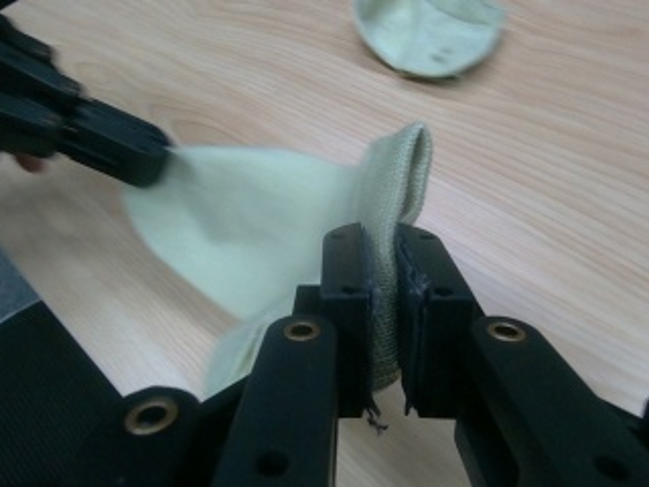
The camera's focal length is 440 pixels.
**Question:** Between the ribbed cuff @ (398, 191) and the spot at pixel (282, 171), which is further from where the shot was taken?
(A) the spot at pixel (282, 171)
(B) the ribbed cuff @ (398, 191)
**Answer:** A

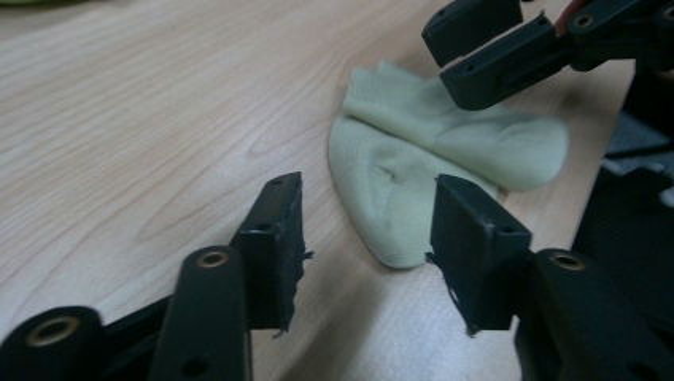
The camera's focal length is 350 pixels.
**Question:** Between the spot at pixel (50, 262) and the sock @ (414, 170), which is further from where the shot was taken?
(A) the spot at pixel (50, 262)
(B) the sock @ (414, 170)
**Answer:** B

